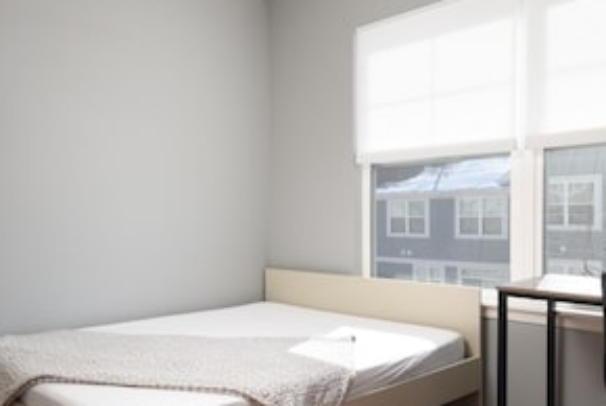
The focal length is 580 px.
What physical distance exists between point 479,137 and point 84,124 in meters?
2.14

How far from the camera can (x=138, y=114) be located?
3.42 meters

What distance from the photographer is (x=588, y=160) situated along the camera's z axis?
3006 millimetres

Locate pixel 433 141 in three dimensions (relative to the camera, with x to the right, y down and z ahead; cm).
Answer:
(69, -34, 348)

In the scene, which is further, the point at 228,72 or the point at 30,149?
the point at 228,72

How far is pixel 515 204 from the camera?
3.18 m

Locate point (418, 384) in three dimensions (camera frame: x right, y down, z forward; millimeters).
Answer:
(496, 821, 2737)

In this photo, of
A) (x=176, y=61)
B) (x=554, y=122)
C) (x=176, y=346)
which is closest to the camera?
(x=176, y=346)

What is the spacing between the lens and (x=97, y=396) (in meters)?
1.88

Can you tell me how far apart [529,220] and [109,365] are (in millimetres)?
2149

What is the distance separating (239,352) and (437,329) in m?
1.20

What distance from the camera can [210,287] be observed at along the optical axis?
3.80 m

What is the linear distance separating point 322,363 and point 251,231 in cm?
181

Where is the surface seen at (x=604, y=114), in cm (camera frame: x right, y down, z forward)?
(130, -39, 293)

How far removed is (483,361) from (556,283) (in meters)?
0.66

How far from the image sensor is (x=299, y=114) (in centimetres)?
407

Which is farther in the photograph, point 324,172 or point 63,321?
point 324,172

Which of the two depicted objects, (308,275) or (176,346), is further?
(308,275)

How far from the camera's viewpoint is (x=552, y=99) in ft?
10.1

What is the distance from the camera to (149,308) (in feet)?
11.2

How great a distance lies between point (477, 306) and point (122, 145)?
212cm

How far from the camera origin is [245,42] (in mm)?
4090

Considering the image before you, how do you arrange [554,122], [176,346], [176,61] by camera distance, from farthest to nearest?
[176,61] → [554,122] → [176,346]
